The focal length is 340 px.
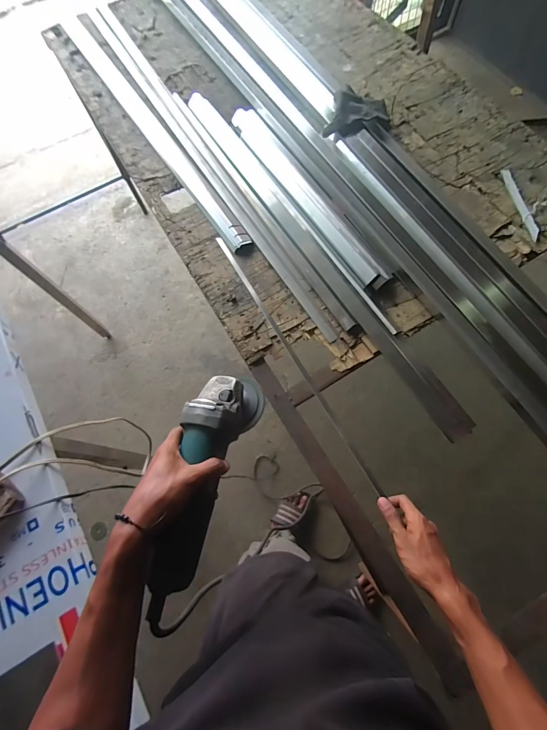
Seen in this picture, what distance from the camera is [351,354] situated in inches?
26.98

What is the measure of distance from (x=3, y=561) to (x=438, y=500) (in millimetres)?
1285

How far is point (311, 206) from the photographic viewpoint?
786 millimetres

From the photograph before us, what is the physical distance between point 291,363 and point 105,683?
4.135 feet

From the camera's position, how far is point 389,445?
133.8 centimetres

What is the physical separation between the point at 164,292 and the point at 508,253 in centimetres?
143.6

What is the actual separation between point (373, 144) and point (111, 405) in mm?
1340

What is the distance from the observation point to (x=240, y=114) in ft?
2.94

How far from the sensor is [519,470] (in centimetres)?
113.4

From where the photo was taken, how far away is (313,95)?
898mm

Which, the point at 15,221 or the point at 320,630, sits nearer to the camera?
the point at 320,630

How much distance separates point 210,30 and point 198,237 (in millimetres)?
748

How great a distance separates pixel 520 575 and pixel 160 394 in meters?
1.45

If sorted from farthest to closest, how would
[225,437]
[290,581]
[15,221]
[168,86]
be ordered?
1. [15,221]
2. [168,86]
3. [290,581]
4. [225,437]

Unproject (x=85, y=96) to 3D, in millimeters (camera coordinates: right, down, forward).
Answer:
(-553, -791, 989)

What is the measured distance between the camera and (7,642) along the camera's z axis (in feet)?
1.70

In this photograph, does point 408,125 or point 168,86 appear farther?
point 168,86

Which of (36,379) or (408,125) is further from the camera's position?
(36,379)

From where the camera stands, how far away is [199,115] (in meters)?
0.92

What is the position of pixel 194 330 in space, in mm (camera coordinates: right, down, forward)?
(-373, -162, 1587)

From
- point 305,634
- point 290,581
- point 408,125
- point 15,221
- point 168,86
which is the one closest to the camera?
point 305,634

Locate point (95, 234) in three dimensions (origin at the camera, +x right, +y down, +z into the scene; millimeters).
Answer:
(-956, -696, 1794)

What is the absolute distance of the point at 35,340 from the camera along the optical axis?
5.236 feet
